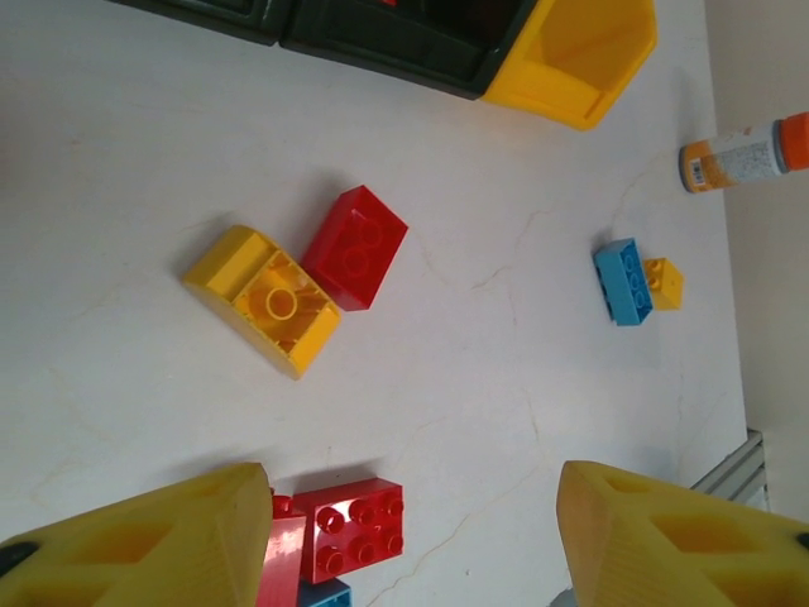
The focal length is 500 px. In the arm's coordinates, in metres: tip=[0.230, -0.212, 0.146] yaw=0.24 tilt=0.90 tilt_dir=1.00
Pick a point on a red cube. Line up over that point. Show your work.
Red cube: at (285, 546)
Where the gripper would land: (185, 427)
Gap right in the image ≈ 0.026 m
Gap up in the image ≈ -0.044 m
Image right, in the arm's axes = (cos(yaw), sin(yaw)) = (cos(0.24), sin(0.24)) = (0.971, 0.238)
Image up, in the arm's axes = (-sin(yaw), cos(yaw)) = (-0.238, 0.971)
Move = gap right * image right + gap up * image up = 0.026 * (0.971, 0.238) + (-0.044) * (-0.238, 0.971) = (0.036, -0.037) m
Goal = tip + move = (0.230, -0.212) + (0.036, -0.037) = (0.266, -0.249) m
Distance to move = sqrt(0.036^2 + (-0.037)^2) = 0.052 m
Lined up before moving (within 0.02 m)? 0.052 >= 0.02, so no
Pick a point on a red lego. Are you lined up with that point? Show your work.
Red lego: at (355, 245)
Where the gripper would land: (185, 427)
Gap right in the image ≈ 0.063 m
Gap up in the image ≈ 0.075 m
Image right, in the arm's axes = (cos(yaw), sin(yaw)) = (cos(0.24), sin(0.24)) = (0.971, 0.238)
Image up, in the arm's axes = (-sin(yaw), cos(yaw)) = (-0.238, 0.971)
Move = gap right * image right + gap up * image up = 0.063 * (0.971, 0.238) + 0.075 * (-0.238, 0.971) = (0.043, 0.088) m
Goal = tip + move = (0.230, -0.212) + (0.043, 0.088) = (0.273, -0.124) m
Distance to move = sqrt(0.043^2 + 0.088^2) = 0.098 m
Lined up (within 0.02 m)? 0.098 >= 0.02, so no
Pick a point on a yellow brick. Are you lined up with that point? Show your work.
Yellow brick: at (664, 278)
Where the gripper would land: (185, 427)
Gap right in the image ≈ 0.367 m
Gap up in the image ≈ 0.089 m
Image right, in the arm's axes = (cos(yaw), sin(yaw)) = (cos(0.24), sin(0.24)) = (0.971, 0.238)
Image up, in the arm's axes = (-sin(yaw), cos(yaw)) = (-0.238, 0.971)
Move = gap right * image right + gap up * image up = 0.367 * (0.971, 0.238) + 0.089 * (-0.238, 0.971) = (0.335, 0.174) m
Goal = tip + move = (0.230, -0.212) + (0.335, 0.174) = (0.565, -0.038) m
Distance to move = sqrt(0.335^2 + 0.174^2) = 0.377 m
Lined up (within 0.02 m)? 0.377 >= 0.02, so no
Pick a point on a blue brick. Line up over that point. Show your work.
Blue brick: at (620, 266)
Where the gripper would land: (185, 427)
Gap right in the image ≈ 0.306 m
Gap up in the image ≈ 0.094 m
Image right, in the arm's axes = (cos(yaw), sin(yaw)) = (cos(0.24), sin(0.24)) = (0.971, 0.238)
Image up, in the arm's axes = (-sin(yaw), cos(yaw)) = (-0.238, 0.971)
Move = gap right * image right + gap up * image up = 0.306 * (0.971, 0.238) + 0.094 * (-0.238, 0.971) = (0.275, 0.164) m
Goal = tip + move = (0.230, -0.212) + (0.275, 0.164) = (0.505, -0.048) m
Distance to move = sqrt(0.275^2 + 0.164^2) = 0.320 m
Lined up before moving (within 0.02 m)? 0.320 >= 0.02, so no
